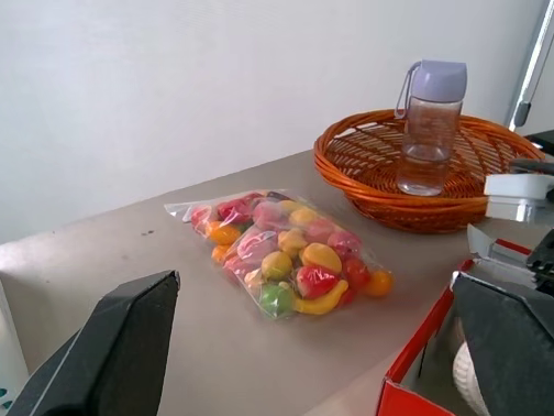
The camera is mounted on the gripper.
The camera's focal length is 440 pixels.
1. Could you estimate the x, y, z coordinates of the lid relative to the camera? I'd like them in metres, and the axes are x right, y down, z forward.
(0.160, -0.187, 0.438)
